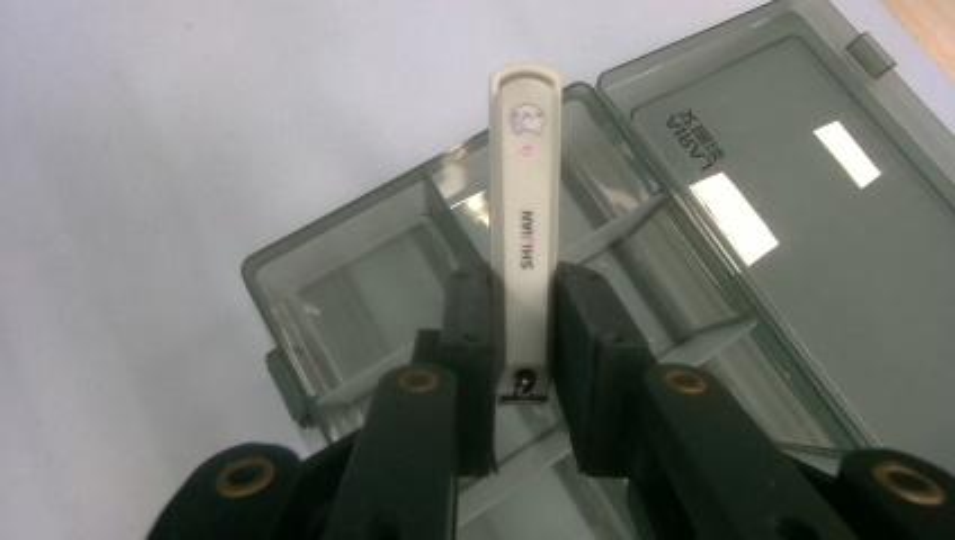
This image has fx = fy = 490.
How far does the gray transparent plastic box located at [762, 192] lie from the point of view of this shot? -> about 0.201 meters
